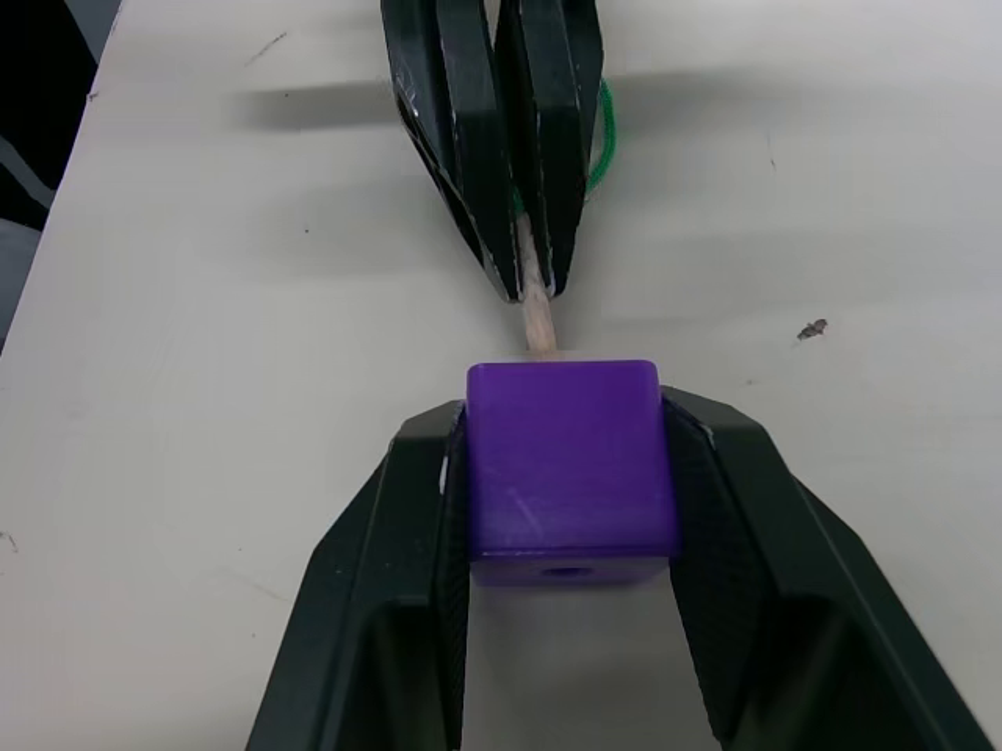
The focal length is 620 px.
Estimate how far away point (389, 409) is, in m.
0.11
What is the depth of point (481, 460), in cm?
8.2
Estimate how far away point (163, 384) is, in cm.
11.6
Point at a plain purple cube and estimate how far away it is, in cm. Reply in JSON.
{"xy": [572, 501], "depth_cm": 7.9}
